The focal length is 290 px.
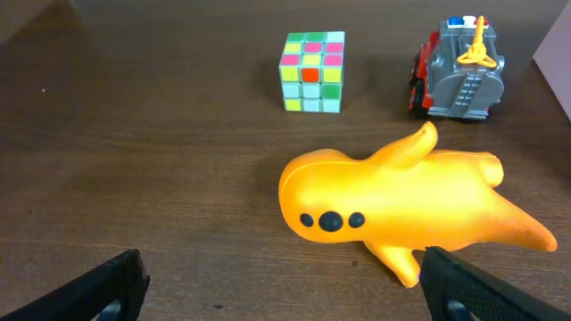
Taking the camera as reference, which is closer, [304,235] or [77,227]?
[304,235]

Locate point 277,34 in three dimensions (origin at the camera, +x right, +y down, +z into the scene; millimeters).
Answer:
(-14, -177, 401)

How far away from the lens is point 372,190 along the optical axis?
16.8 cm

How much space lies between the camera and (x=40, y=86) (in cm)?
39.4

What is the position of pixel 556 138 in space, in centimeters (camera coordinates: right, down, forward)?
(23.1, -2.0, 24.6)

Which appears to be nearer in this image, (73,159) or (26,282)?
(26,282)

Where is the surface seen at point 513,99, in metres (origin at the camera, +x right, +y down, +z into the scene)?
(0.219, -0.060, 0.278)

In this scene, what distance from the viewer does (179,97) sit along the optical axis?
342 mm

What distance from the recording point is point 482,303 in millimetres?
68

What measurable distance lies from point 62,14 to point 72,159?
0.411m

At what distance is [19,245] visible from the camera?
0.246 meters

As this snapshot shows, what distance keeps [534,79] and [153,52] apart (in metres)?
0.465

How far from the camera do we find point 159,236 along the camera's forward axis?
0.772 ft

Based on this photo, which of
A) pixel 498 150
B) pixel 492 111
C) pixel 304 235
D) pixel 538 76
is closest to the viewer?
pixel 304 235

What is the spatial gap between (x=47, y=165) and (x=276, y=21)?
337mm

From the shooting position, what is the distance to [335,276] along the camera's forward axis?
0.658ft

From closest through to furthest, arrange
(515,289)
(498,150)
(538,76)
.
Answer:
(515,289) → (498,150) → (538,76)

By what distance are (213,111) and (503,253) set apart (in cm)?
28.5

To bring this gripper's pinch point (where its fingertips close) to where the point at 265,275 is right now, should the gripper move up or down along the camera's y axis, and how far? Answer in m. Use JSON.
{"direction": "down", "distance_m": 0.048}

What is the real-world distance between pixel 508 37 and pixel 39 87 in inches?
23.85

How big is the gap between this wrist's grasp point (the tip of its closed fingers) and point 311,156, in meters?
0.104

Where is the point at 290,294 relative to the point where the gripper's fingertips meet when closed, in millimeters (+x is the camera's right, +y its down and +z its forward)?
(3, 57, 102)

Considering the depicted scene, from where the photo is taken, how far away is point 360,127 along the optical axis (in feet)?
0.919

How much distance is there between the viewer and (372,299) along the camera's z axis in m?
0.189

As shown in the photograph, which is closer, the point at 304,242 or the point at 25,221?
the point at 304,242

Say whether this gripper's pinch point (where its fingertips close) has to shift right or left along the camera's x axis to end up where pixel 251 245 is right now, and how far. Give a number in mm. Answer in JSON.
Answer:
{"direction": "left", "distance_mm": 27}

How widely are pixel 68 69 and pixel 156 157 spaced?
258mm
